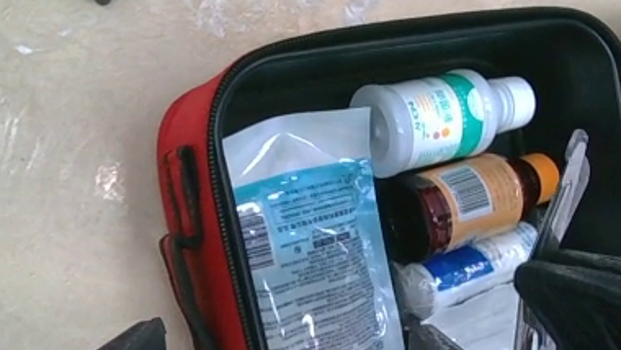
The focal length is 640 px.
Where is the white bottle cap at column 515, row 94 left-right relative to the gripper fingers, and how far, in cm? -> right by 11.3
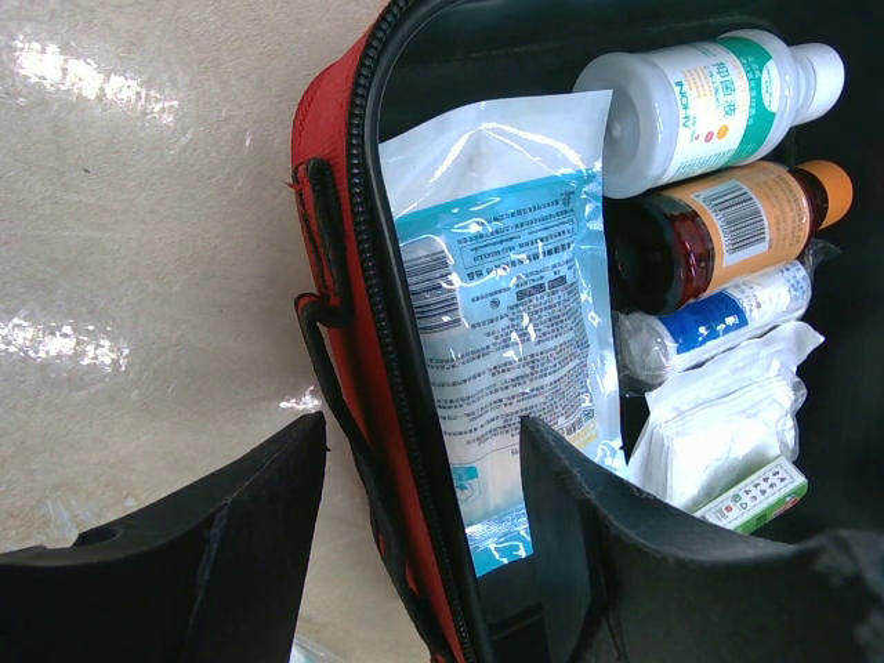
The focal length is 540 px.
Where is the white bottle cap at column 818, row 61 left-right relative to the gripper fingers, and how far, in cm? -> right by 14.1
